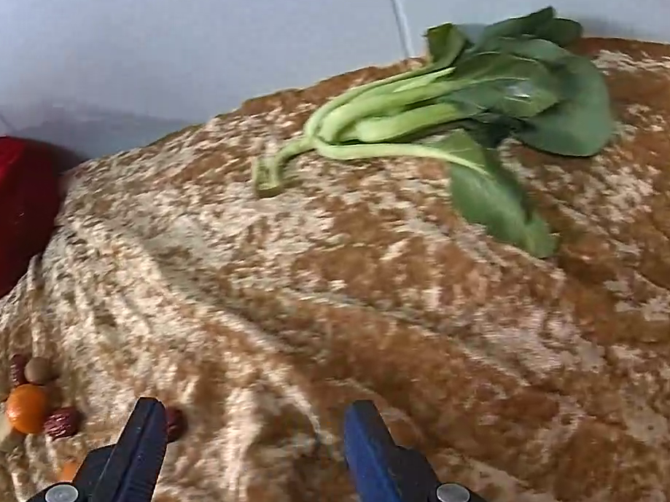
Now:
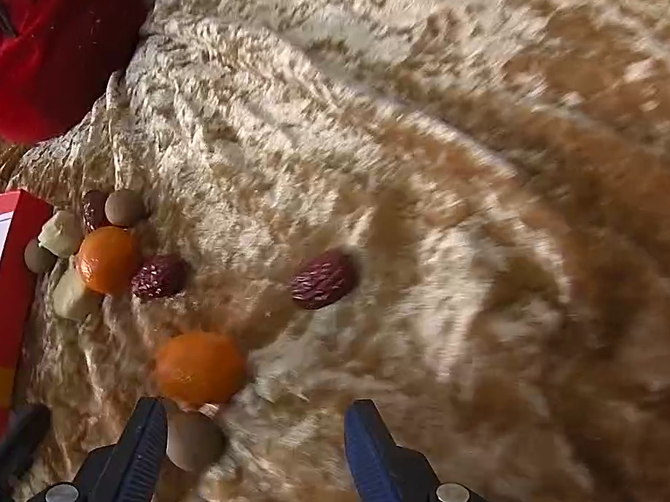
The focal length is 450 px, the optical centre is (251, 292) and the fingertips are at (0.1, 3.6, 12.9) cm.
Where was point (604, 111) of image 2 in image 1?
[361, 290]
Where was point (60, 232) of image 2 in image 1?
out of view
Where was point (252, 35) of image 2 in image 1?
[126, 244]
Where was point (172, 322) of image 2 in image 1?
[72, 455]
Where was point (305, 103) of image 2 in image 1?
[159, 299]
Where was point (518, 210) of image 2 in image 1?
[280, 375]
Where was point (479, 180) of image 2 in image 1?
[258, 356]
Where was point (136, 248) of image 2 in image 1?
[48, 401]
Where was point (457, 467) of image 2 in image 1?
out of view
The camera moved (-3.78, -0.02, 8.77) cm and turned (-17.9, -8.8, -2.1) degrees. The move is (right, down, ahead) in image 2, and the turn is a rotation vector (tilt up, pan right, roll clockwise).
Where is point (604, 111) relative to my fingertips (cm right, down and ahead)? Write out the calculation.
In image 1: (361, 290)
Lens distortion: too large to triangulate
Depth by eye ≈ 11.5 cm
Right of the camera ≈ 12.8 cm
Down from the camera ≈ -6.6 cm
From the fingertips = (right, down, depth) - fingertips = (12.8, -6.6, 11.5) - (0.1, 3.6, 12.9) = (12.7, -10.2, -1.4) cm
Would the fingertips close on that exact spot? no
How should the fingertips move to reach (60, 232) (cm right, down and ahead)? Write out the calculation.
In image 1: out of view, so can't triangulate
Depth by eye ≈ 24.2 cm
Right of the camera ≈ -11.0 cm
Down from the camera ≈ -3.5 cm
From the fingertips = (right, down, depth) - fingertips = (-11.0, -3.5, 24.2) - (0.1, 3.6, 12.9) = (-11.1, -7.1, 11.3) cm
Would the fingertips close on that exact spot? no
